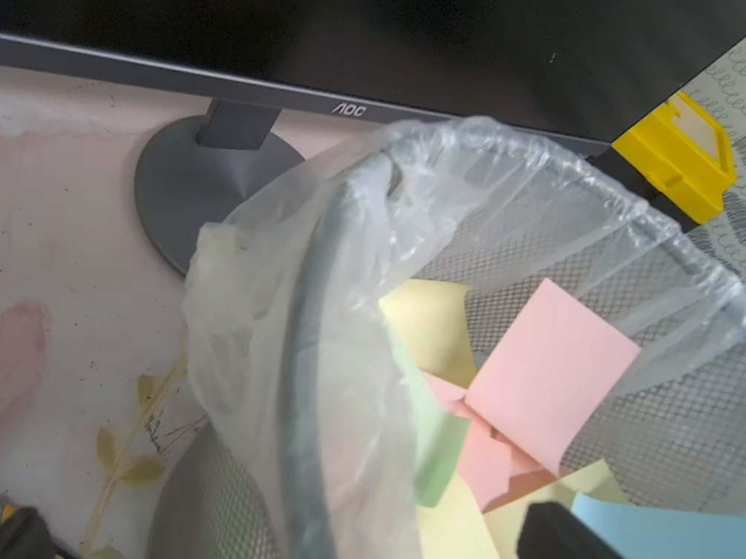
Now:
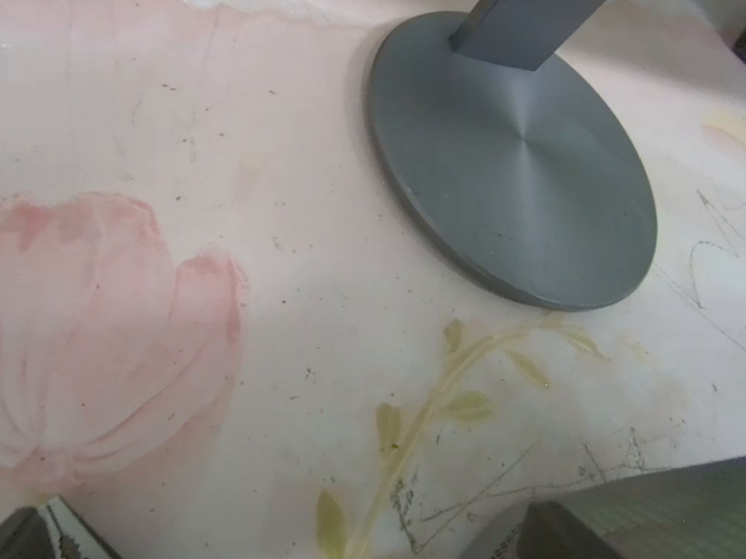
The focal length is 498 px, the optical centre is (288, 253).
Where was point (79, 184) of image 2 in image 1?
out of view
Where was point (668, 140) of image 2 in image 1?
hidden
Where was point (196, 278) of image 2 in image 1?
[15, 318]
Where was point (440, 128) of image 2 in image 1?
[185, 199]
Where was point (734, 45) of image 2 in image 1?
hidden
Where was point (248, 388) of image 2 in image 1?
[52, 378]
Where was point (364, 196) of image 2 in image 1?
[133, 250]
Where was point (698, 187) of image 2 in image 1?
hidden
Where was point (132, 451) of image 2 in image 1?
out of view
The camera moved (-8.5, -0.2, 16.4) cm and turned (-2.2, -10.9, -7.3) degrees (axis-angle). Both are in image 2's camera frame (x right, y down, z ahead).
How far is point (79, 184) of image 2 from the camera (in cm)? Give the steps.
Match in image 1: out of view, so can't triangulate
Depth by eye ≈ 21.0 cm
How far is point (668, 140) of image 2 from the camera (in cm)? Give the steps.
Match in image 1: hidden, so can't triangulate
Depth by eye ≈ 36.8 cm
